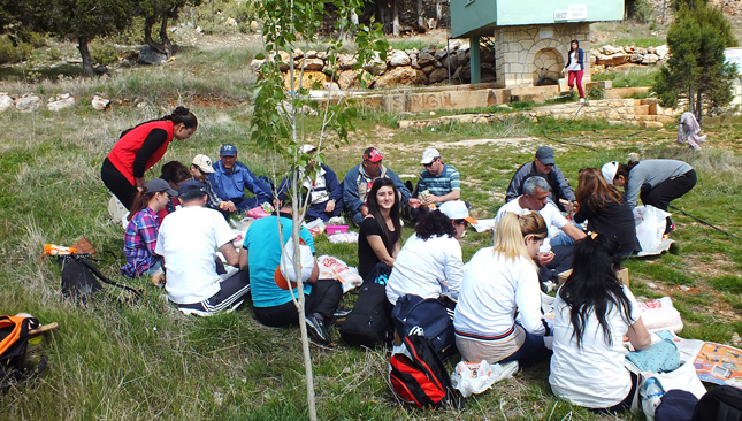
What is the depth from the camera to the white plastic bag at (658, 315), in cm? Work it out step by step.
Edges: (641, 315), (680, 315)
Physical span across the line of sight ≈ 28.0 cm
Apparent span = 680 - 641 = 39 px
Focal length ≈ 520 px
Distance from the camera = focal length × physical span / apparent span = 520 × 28.0 / 39 = 373.3 cm
